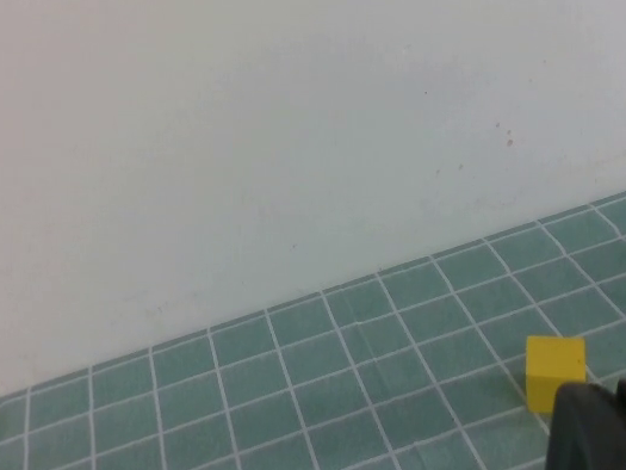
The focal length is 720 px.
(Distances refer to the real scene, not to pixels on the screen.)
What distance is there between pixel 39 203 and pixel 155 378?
0.549 feet

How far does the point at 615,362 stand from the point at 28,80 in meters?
0.438

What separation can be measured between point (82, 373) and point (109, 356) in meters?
0.025

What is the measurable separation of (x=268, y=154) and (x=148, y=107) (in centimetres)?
9.6

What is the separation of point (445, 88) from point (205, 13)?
193 millimetres

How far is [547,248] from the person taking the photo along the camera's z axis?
2.053 feet

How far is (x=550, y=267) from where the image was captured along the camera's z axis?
605mm

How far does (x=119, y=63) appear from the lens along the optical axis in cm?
48.0

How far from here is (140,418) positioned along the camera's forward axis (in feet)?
1.825

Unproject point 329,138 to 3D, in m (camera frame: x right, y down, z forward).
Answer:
(0.013, -0.074, 0.557)

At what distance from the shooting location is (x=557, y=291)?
1.905 feet

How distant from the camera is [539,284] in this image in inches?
23.27

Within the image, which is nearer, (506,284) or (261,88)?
(261,88)

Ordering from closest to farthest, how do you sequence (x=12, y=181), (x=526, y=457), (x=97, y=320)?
(x=526, y=457)
(x=12, y=181)
(x=97, y=320)

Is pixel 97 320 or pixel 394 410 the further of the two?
pixel 97 320

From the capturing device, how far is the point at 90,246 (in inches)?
21.79

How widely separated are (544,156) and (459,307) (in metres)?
0.156

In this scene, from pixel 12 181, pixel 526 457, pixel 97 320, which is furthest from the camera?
pixel 97 320

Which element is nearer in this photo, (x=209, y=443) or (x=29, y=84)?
(x=29, y=84)

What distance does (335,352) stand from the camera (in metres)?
0.573

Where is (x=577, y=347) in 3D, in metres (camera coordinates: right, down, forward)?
(0.175, 0.074, 0.475)

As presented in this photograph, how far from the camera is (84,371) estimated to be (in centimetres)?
61.2

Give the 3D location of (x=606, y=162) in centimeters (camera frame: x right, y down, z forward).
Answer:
(26.4, -6.5, 65.2)
